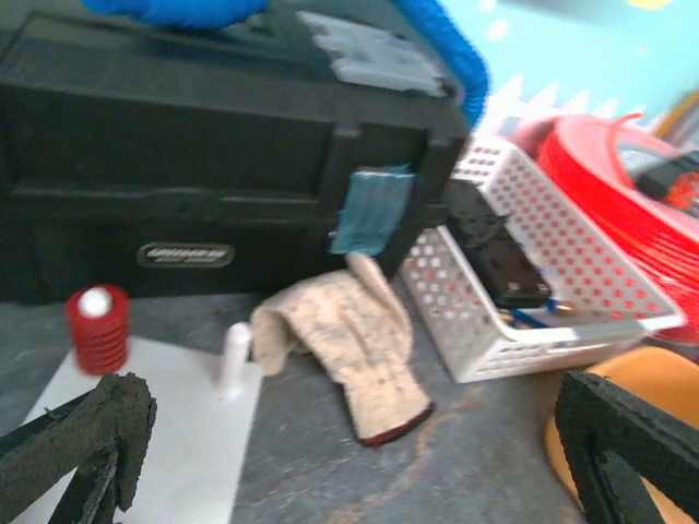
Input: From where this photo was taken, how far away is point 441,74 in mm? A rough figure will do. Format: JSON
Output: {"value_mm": 329}
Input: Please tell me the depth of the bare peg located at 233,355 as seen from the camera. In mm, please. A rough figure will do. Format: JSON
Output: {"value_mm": 251}
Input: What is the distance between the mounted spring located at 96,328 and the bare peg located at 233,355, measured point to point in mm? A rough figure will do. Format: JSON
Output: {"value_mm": 75}
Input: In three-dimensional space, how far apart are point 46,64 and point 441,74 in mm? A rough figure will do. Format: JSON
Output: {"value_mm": 256}
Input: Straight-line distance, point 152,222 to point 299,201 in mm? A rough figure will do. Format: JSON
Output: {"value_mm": 93}
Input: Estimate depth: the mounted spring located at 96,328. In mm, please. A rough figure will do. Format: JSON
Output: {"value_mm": 232}
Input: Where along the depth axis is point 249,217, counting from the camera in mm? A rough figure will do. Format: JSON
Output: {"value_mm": 277}
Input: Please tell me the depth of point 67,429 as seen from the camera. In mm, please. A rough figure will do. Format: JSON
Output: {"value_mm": 72}
